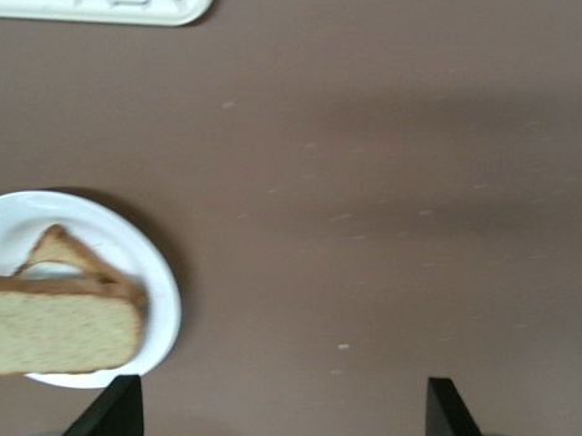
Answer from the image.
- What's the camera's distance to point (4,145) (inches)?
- Approx. 18.2 in.
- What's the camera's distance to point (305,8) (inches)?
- Approx. 15.5 in.
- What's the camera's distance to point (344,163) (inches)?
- Approx. 17.5 in.
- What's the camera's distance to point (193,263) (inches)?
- Approx. 19.6 in.
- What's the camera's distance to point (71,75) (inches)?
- Approx. 17.0 in.
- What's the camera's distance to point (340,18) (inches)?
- Approx. 15.6 in.
